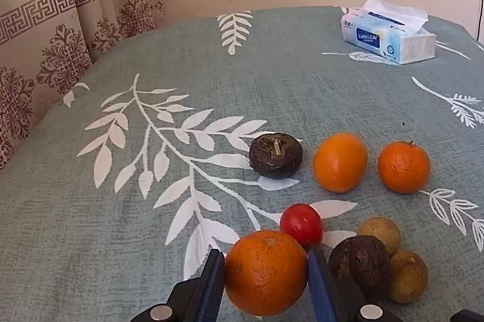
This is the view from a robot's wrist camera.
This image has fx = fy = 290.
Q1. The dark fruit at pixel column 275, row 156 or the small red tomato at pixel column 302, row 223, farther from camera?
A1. That's the dark fruit.

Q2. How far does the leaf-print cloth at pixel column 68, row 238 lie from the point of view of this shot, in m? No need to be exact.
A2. Somewhere near 0.18 meters.

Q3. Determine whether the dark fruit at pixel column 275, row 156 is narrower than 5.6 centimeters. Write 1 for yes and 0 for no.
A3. 1

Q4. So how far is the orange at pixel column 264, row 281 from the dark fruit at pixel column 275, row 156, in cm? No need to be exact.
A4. Best guess: 11 centimeters.

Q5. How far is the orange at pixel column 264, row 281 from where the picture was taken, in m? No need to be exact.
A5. It's roughly 0.11 meters from the lens.

